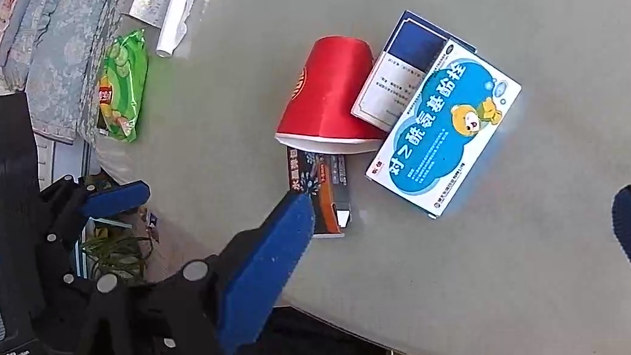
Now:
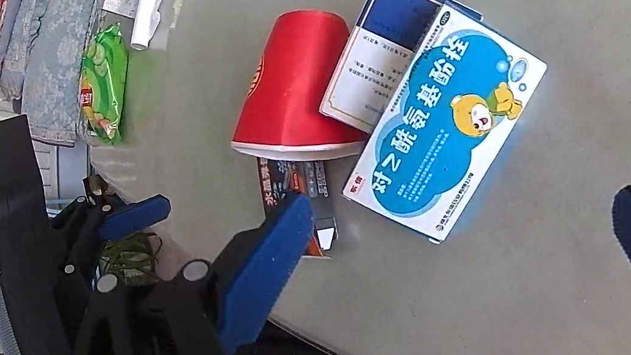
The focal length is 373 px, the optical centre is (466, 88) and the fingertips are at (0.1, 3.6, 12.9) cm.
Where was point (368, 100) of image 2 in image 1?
[389, 106]
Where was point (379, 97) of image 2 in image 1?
[397, 104]
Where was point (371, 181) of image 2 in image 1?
[388, 165]
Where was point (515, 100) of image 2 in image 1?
[497, 110]
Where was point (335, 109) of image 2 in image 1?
[364, 112]
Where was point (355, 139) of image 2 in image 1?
[376, 137]
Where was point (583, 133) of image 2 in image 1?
[549, 138]
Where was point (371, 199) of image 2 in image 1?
[387, 179]
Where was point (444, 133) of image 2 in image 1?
[445, 132]
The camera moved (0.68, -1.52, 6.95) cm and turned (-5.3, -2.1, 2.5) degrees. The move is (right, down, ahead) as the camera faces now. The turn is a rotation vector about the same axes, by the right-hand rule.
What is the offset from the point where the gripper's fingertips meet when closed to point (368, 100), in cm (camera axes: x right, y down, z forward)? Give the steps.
In image 1: (389, 106)
Lens distortion: small
With the camera's turn undone = (389, 106) rotated by (5.3, 2.1, -2.5) degrees = (403, 74)
Shift in x = 403 - 368 = 35 px
Pixels from centre = 403 - 466 = -63 px
Depth = (focal length × move right - pixels from centre × move ahead) / shift = (373 × 0.68 - (-63) × 6.95) / 35 = (253.64 - (-437.85)) / 35 = 691.49 / 35 = 19.8 cm
Right of the camera ≈ -5.4 cm
Down from the camera ≈ 0.6 cm
From the fingertips = (right, down, depth) - fingertips = (-5.4, 0.6, 19.8) - (0.1, 3.6, 12.9) = (-5.5, -3.0, 6.9) cm
If I closed now, would that point be between the fingertips? no
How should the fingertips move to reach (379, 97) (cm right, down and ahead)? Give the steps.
In image 1: (397, 104)
Lens distortion: small
With the camera's turn undone = (397, 104) rotated by (5.3, 2.1, -2.5) degrees = (411, 72)
Shift in x = 411 - 379 = 32 px
Pixels from centre = 411 - 466 = -55 px
Depth = (focal length × move right - pixels from centre × move ahead) / shift = (373 × 0.68 - (-55) × 6.95) / 32 = (253.64 - (-382.25)) / 32 = 635.89 / 32 = 19.9 cm
Right of the camera ≈ -4.8 cm
Down from the camera ≈ 0.5 cm
From the fingertips = (right, down, depth) - fingertips = (-4.8, 0.5, 19.9) - (0.1, 3.6, 12.9) = (-4.9, -3.1, 7.0) cm
If I closed now, would that point be between the fingertips? no
